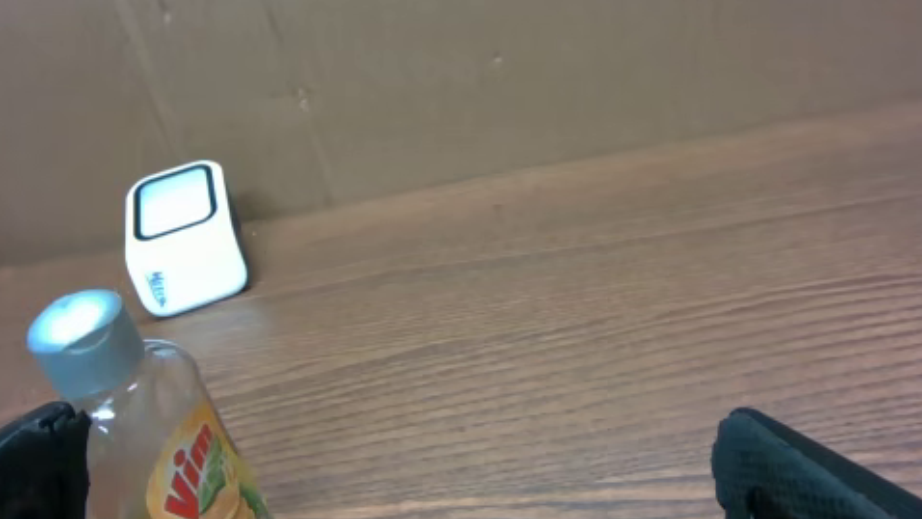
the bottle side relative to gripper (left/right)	Left
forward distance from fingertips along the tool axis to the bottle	0.086 m
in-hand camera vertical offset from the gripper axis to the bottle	0.115 m down
